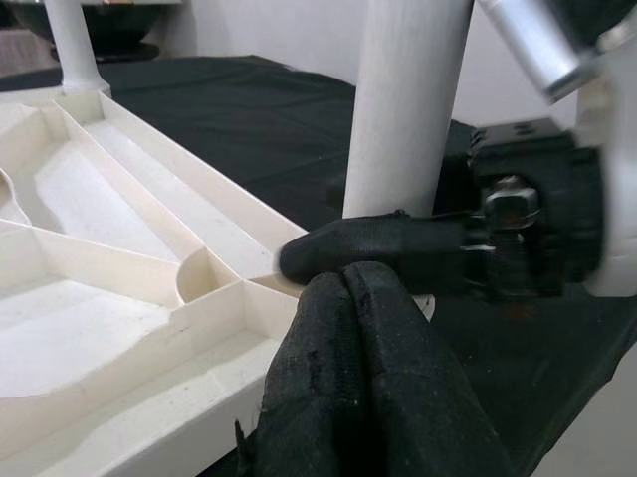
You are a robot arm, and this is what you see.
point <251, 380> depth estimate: 15.0 centimeters
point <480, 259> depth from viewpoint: 12.3 centimeters
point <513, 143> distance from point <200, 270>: 15.1 centimeters
